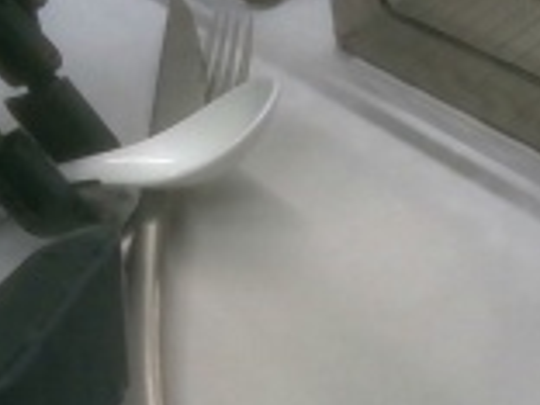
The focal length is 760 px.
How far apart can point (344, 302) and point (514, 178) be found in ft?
0.253

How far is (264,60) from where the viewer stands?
1.074ft

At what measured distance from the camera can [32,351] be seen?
2.73 inches

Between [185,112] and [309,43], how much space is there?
7.5cm

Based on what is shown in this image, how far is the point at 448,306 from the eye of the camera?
22.4 centimetres

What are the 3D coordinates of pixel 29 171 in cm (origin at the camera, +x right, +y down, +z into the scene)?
(-7.3, -0.9, 23.5)

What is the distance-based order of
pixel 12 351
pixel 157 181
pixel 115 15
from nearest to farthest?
pixel 12 351
pixel 157 181
pixel 115 15

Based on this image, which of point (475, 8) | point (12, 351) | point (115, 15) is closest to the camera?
point (12, 351)

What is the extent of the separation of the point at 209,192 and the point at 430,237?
8.2cm

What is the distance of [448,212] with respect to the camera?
250 millimetres

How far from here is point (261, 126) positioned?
9.64 inches

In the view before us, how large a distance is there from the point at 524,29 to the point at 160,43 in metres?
0.160

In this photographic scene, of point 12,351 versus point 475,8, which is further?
point 475,8

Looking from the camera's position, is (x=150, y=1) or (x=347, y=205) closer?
(x=347, y=205)

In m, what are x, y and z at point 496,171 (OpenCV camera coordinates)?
(0.079, -0.011, 0.260)

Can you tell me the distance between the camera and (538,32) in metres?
0.303

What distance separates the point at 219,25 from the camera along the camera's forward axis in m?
0.346

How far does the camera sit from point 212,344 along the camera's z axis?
0.227 m

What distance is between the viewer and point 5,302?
3.10 inches

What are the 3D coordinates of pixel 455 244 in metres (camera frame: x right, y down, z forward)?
(0.060, 0.013, 0.240)

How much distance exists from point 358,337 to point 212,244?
2.47 inches

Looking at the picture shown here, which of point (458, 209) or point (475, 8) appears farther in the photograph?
point (475, 8)

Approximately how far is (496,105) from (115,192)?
0.136 metres
